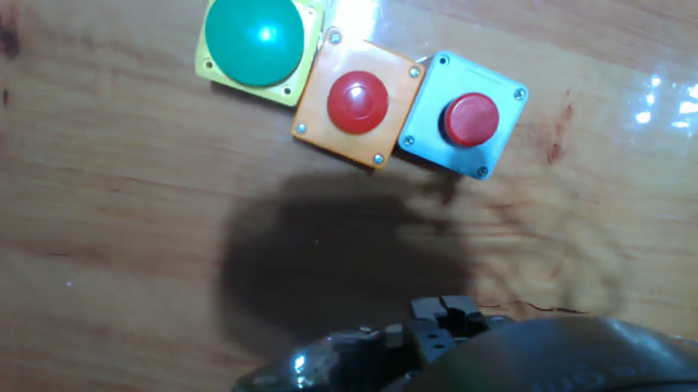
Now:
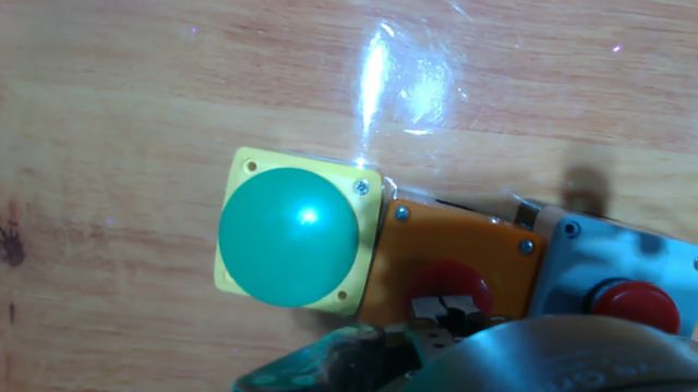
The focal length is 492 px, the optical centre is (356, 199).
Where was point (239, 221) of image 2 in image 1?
[221, 16]
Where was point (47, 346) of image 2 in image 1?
[34, 130]
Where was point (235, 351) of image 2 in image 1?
[193, 149]
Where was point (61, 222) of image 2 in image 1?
[57, 26]
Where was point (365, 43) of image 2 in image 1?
out of view
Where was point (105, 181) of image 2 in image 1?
out of view
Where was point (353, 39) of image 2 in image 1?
out of view
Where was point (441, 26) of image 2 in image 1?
out of view
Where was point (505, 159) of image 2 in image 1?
[413, 27]
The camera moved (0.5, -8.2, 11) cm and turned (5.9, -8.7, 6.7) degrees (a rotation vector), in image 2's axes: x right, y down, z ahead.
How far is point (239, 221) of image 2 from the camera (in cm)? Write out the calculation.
Match in image 1: (221, 16)
Lens distortion: small
Without the rotation = (221, 16) rotated by (-5.9, 8.7, -6.7) degrees = (285, 88)
Disparity in y = 88 - 221 = -133 px
Pixels from centre = 88 - 199 = -111 px
Depth = (focal length * move down - pixels from centre * move ahead) / disparity = (492 * (-8.2) - (-111) * 11) / (-133) = (-4034.4 - (-1221)) / (-133) = -2813.4 / (-133) = 21.2 cm
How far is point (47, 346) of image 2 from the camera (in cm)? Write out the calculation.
Match in image 1: (34, 130)
Lens distortion: small
Without the rotation = (34, 130) rotated by (-5.9, 8.7, -6.7) degrees = (131, 215)
Disparity in y = 215 - 346 = -131 px
Pixels from centre = 215 - 199 = 16 px
Depth = (focal length * move down - pixels from centre * move ahead) / disparity = (492 * (-8.2) - 16 * 11) / (-131) = (-4034.4 - 176) / (-131) = -4210.4 / (-131) = 32.1 cm
